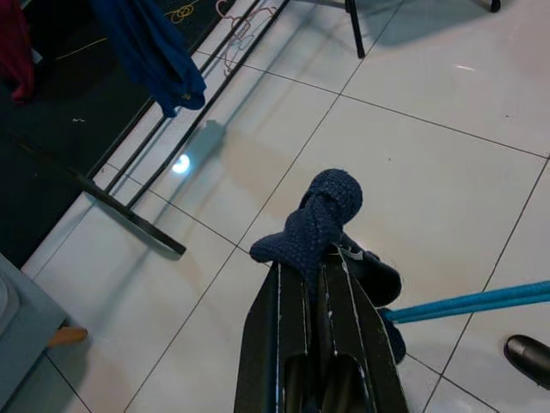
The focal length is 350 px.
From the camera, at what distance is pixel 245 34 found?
1.310 meters

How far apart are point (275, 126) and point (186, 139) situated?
318mm

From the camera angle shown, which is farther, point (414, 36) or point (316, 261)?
point (414, 36)

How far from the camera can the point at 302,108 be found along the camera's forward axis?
3.620ft

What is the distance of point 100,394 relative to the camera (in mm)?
920

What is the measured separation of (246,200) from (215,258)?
0.188 metres

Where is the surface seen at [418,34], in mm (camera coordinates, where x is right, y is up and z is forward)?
(440, 545, 1100)

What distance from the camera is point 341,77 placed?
1110 mm

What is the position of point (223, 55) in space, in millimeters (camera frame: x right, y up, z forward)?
(-207, 564, 1296)

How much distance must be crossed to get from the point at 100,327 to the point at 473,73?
129.8cm

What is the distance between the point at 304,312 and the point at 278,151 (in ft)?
3.316

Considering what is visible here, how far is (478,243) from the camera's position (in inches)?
32.16

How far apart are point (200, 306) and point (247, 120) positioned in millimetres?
599

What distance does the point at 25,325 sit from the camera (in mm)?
807

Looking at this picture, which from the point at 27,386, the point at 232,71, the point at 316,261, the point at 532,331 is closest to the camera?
the point at 316,261

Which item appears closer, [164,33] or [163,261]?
[164,33]

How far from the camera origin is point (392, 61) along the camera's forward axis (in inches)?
42.67

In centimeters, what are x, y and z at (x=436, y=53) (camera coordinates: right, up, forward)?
(47.4, 46.5, 105.6)

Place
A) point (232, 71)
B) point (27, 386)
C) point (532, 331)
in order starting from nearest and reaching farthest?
1. point (532, 331)
2. point (27, 386)
3. point (232, 71)

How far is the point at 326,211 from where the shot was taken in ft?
0.314

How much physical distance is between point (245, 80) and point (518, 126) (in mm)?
842

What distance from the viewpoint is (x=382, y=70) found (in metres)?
1.080

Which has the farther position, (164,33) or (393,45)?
(393,45)
